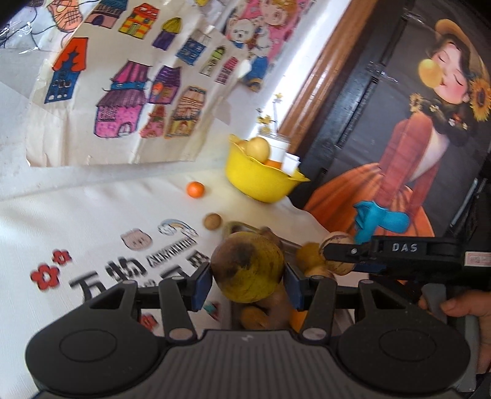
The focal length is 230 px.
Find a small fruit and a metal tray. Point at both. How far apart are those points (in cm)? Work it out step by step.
Small fruit: pixel (212, 220), depth: about 34.1 cm
Metal tray: pixel (343, 320), depth: about 28.4 cm
Gap in the image plane: about 24.1 cm
Depth gap = 34.1 - 28.4 = 5.7 cm
Straight-line distance = sqrt(gap in the image plane^2 + depth gap^2) = sqrt(24.1^2 + 5.7^2) = 24.8 cm
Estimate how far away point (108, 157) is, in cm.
28.0
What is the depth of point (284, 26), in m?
0.407
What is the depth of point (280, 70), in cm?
54.0
